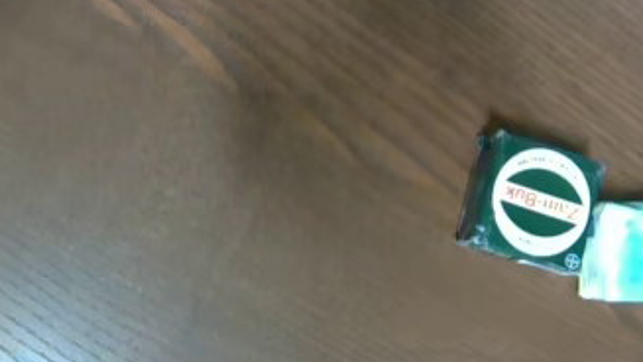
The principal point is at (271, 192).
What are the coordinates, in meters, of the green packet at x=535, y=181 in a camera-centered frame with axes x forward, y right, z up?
0.331, 0.136, 0.005
